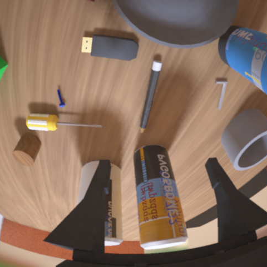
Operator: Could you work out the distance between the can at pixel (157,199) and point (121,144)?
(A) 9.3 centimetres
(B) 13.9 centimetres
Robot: (A)
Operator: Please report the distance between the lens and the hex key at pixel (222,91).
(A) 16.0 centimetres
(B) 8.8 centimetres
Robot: (A)
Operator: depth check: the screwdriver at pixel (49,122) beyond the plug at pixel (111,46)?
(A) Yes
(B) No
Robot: (A)
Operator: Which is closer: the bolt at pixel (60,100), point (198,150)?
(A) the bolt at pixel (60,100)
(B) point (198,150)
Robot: (A)
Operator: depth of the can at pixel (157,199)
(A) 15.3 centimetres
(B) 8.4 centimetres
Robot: (A)
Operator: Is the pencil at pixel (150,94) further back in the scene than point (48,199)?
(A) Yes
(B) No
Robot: (B)
